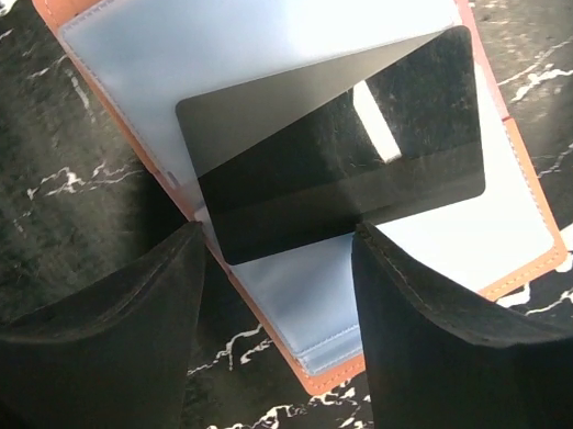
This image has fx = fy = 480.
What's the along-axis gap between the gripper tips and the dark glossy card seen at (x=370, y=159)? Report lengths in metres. Roughly 0.013 m.
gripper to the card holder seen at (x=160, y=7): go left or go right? Left!
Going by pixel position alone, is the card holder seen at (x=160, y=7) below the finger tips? No.
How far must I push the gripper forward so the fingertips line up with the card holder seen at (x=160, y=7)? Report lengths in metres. About 0.033 m.
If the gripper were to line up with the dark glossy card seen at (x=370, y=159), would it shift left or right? Should be right.
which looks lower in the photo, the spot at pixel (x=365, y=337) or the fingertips In the photo, the spot at pixel (x=365, y=337) appears lower than the fingertips.
